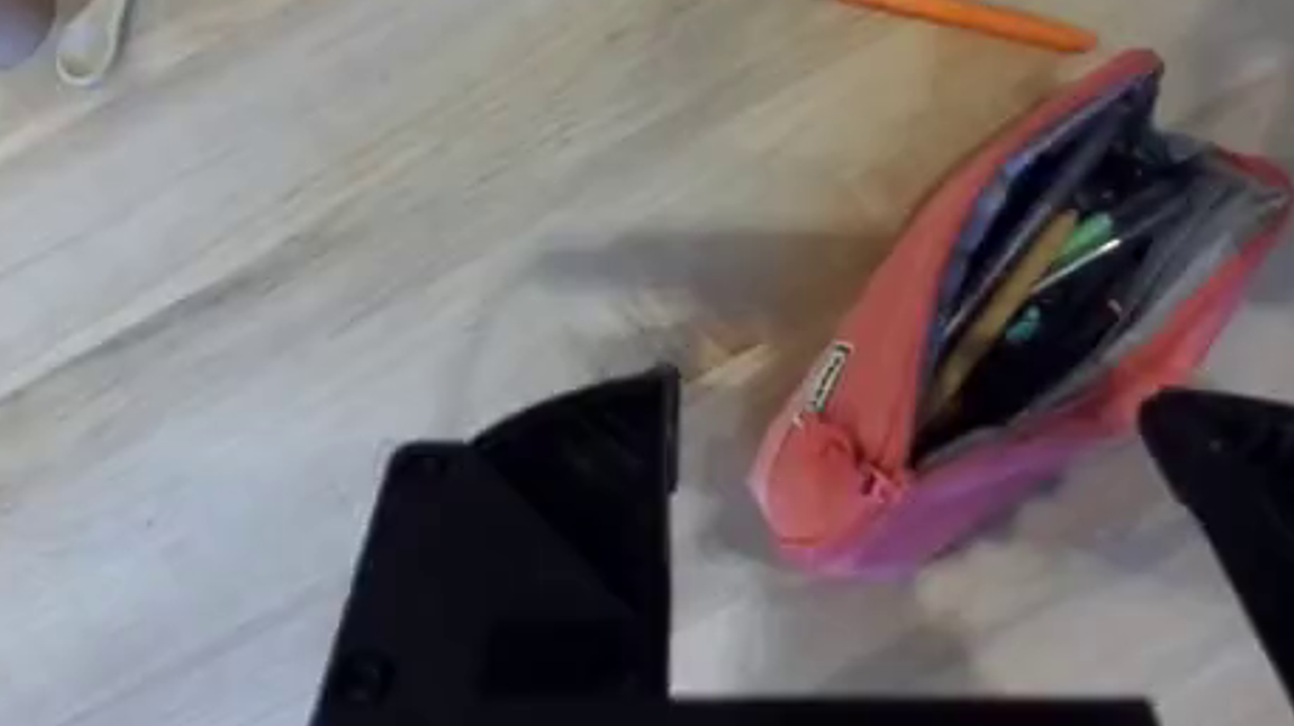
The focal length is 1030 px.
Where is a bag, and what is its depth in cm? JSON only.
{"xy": [1049, 300], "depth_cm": 39.8}
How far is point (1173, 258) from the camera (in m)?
0.372
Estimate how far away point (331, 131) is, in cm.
44.8
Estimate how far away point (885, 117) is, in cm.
43.8
